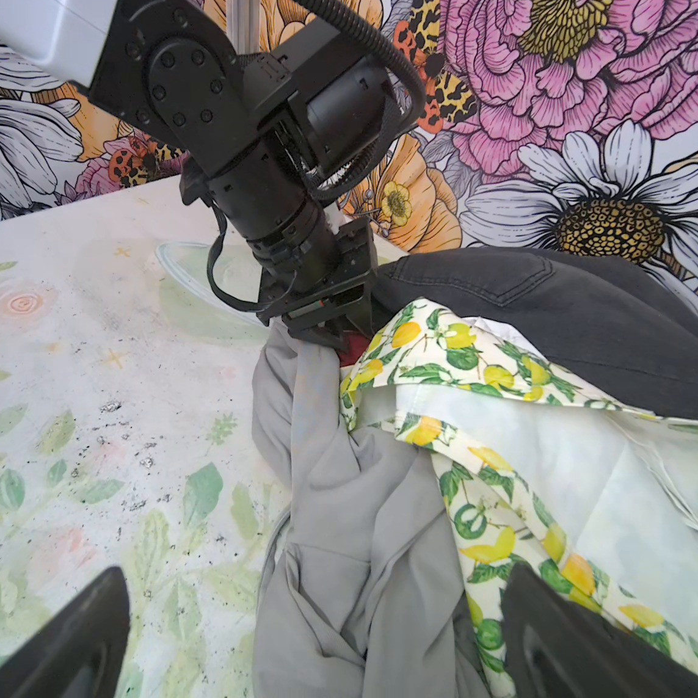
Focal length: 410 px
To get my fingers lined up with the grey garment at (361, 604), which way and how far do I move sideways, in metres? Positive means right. 0.032
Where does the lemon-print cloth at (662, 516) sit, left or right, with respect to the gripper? right
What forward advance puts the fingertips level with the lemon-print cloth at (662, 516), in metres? 0.119
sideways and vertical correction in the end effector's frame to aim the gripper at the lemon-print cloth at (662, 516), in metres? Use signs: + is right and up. (0.217, -0.110)
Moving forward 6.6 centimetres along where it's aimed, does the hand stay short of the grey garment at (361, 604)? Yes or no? Yes.
